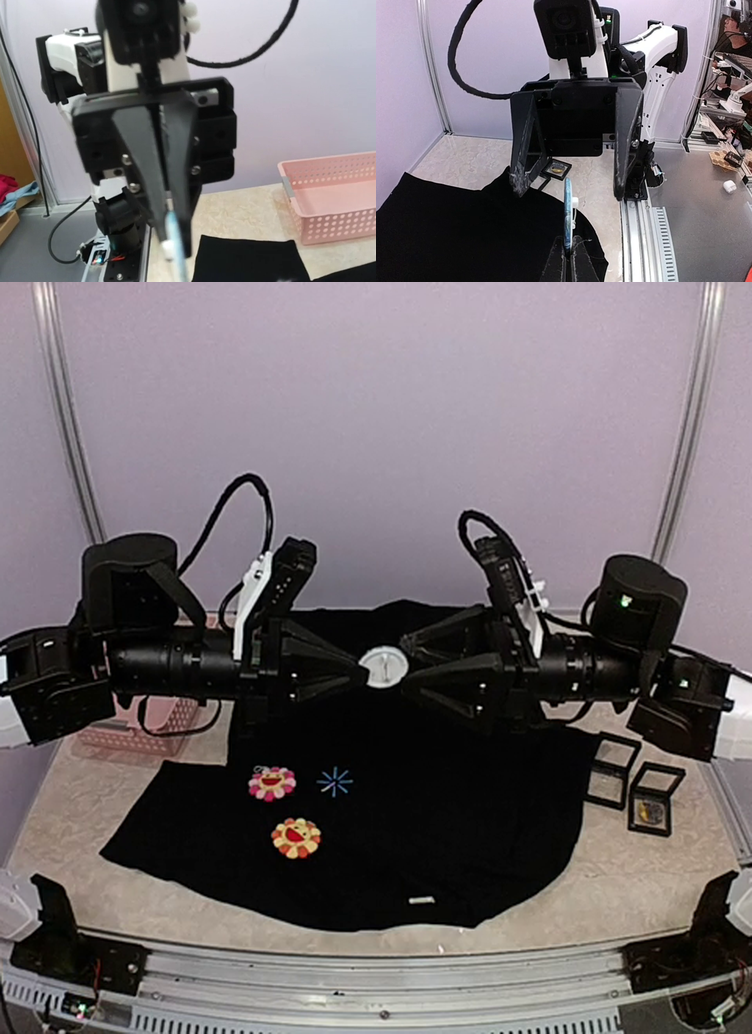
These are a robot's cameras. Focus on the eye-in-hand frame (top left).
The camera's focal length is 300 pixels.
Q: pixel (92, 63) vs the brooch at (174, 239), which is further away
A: pixel (92, 63)
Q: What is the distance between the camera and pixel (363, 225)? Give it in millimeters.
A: ~518 mm
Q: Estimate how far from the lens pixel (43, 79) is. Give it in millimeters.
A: ~487 mm
